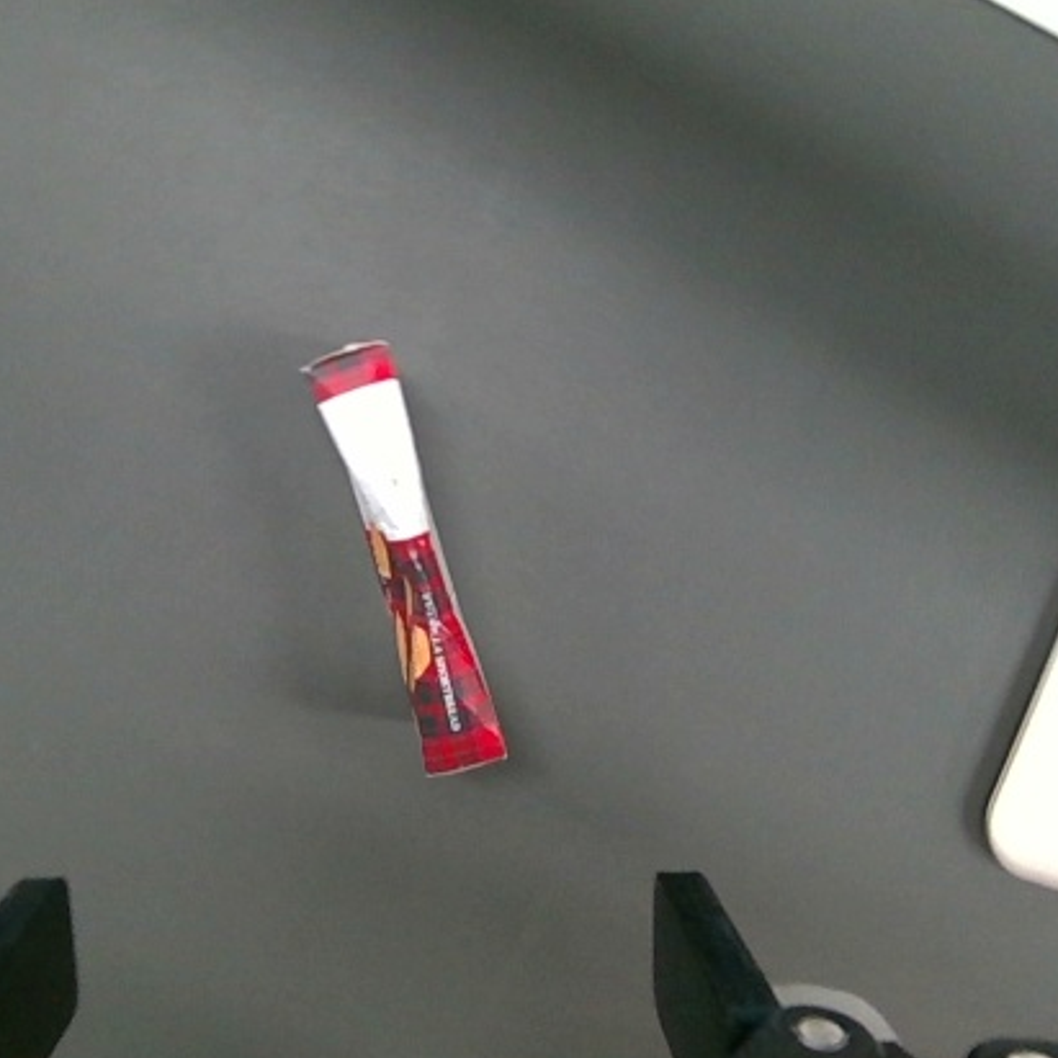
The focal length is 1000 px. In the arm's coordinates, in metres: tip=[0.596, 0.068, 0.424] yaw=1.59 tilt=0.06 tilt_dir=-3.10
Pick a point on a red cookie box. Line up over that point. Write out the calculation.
Red cookie box: at (410, 565)
Spot straight below the gripper: (402, 599)
Offset right in the image: about 0.003 m
Offset up in the image: about 0.019 m
Image right, in the arm's axes = (cos(yaw), sin(yaw)) = (cos(1.59), sin(1.59)) = (-0.019, 1.000)
Image up, in the arm's axes = (-sin(yaw), cos(yaw)) = (-1.000, -0.019)
Move = offset right * image right + offset up * image up = 0.003 * (-0.019, 1.000) + 0.019 * (-1.000, -0.019) = (-0.019, 0.003) m
Target = tip + move = (0.596, 0.068) + (-0.019, 0.003) = (0.577, 0.071) m
Length of the move = sqrt((-0.019)^2 + 0.003^2) = 0.019 m
Lined up already (within 0.02 m)? 0.019 < 0.02, so yes
